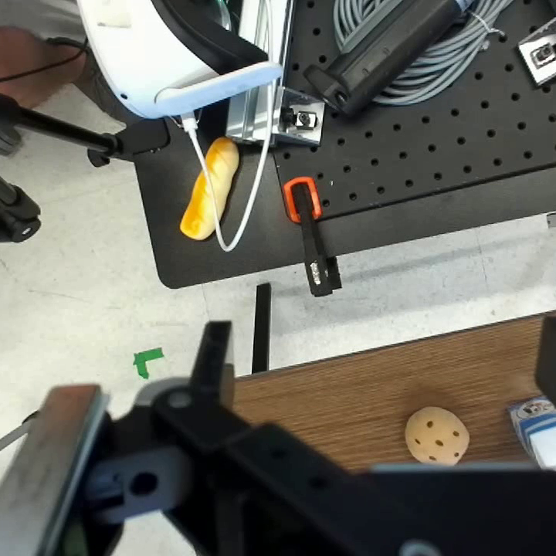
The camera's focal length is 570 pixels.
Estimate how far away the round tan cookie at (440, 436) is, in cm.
51.0
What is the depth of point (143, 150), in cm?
56.3
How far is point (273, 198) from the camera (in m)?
0.55
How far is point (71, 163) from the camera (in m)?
1.39
